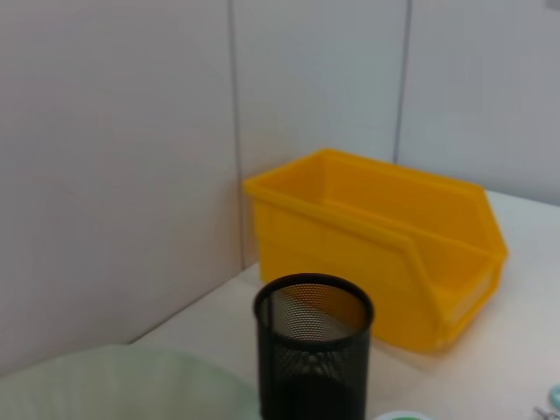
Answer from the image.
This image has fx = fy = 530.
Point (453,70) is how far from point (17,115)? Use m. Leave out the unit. 0.620
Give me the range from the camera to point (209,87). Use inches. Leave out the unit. 19.2
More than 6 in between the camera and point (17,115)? Yes.
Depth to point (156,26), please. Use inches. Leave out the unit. 16.7
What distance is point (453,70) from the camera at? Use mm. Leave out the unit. 779
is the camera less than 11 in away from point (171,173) No.
